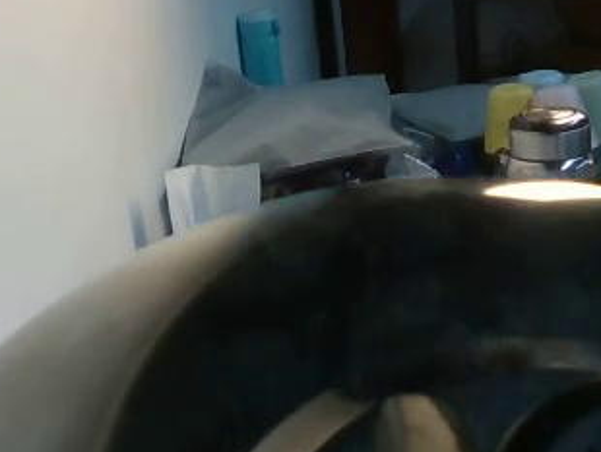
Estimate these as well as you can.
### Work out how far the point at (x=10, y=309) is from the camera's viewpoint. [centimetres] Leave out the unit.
127.3

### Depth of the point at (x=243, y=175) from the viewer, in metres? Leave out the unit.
2.238

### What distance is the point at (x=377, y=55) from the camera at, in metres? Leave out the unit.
5.735

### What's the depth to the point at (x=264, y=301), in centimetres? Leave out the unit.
22.3

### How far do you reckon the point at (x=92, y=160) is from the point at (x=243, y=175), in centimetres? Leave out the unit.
57.6

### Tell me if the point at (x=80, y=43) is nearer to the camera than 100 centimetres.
No

